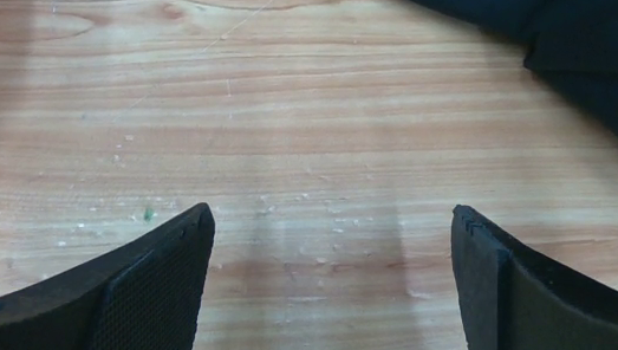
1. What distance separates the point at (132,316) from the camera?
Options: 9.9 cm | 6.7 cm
9.9 cm
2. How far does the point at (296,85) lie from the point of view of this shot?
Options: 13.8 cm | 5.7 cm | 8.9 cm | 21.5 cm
21.5 cm
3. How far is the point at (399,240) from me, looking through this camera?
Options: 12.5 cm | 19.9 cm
19.9 cm
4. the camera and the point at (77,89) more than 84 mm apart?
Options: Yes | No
Yes
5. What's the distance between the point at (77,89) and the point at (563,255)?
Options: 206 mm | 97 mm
206 mm
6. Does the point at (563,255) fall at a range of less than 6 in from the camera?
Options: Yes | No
No
